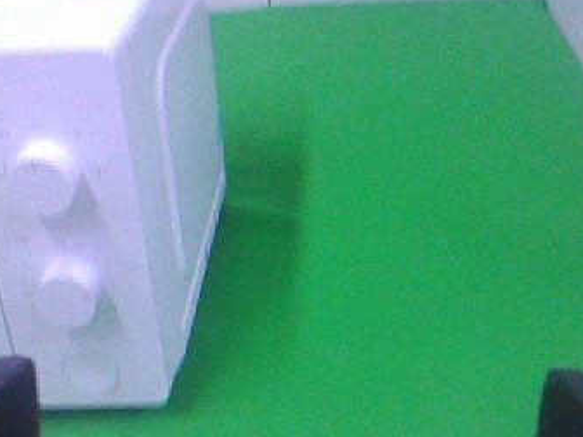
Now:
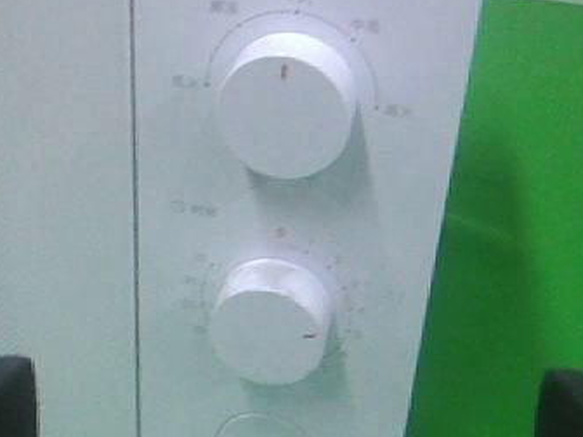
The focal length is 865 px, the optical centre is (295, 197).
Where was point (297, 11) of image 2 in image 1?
[36, 134]
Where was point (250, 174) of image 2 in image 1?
[39, 218]
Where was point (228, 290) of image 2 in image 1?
[41, 282]
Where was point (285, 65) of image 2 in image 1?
[33, 162]
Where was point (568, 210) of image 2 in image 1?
[339, 180]
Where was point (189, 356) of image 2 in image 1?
[35, 321]
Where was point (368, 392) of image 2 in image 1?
[138, 322]
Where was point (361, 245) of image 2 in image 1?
[107, 243]
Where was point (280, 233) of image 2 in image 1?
[63, 245]
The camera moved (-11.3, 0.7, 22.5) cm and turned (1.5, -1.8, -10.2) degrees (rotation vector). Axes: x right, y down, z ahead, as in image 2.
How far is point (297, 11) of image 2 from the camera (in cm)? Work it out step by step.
Same point in image 1: (36, 134)
Lens distortion: small
Without the rotation = (36, 134) rotated by (-1.5, 1.8, 10.2) degrees = (79, 115)
Disparity in x = 79 − 297 = -218 px
Pixels from centre = 79 − 295 = -216 px
Depth = (focal length × move right − pixels from centre × move ahead) / disparity = (865 × (-11.3) − (-216) × 22.5) / (-218) = (-9774.5 − (-4860)) / (-218) = -4914.5 / (-218) = 22.5 cm
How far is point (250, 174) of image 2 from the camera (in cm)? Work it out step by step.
Same point in image 1: (39, 218)
Lens distortion: small
Without the rotation = (39, 218) rotated by (-1.5, 1.8, 10.2) degrees = (66, 197)
Disparity in x = 66 − 250 = -184 px
Pixels from centre = 66 − 295 = -229 px
Depth = (focal length × move right − pixels from centre × move ahead) / disparity = (865 × (-11.3) − (-229) × 22.5) / (-184) = (-9774.5 − (-5152.5)) / (-184) = -4622 / (-184) = 25.1 cm
